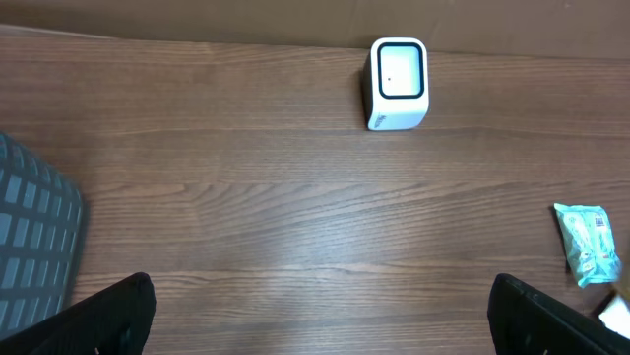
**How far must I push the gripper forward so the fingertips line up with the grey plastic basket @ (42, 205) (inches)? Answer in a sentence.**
Along the gripper's pointing direction, the grey plastic basket @ (42, 205) lies ahead of the fingertips by 8.3 inches.

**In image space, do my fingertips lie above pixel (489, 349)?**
Yes.

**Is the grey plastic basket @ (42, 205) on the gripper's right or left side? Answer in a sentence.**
Relative to the end effector, the grey plastic basket @ (42, 205) falls on the left.

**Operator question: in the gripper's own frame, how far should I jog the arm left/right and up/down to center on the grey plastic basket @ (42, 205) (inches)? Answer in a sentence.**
The alignment correction needed for the grey plastic basket @ (42, 205) in the gripper frame is 11.2 inches to the left and 3.8 inches down.

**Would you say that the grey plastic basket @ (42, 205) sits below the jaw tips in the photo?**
No.

